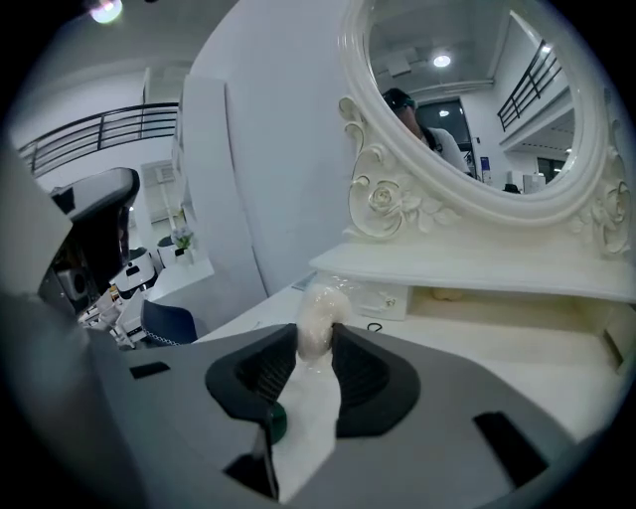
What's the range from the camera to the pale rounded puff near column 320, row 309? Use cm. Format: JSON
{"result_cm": 10.8}
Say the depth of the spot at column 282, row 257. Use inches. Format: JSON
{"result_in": 25.6}
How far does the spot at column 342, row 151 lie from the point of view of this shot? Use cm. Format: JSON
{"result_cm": 31.7}
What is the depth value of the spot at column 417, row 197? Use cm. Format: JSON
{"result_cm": 23.8}
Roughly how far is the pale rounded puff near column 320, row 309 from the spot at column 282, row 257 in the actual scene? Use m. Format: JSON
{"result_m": 0.567}
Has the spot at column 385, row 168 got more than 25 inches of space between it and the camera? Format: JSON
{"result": false}
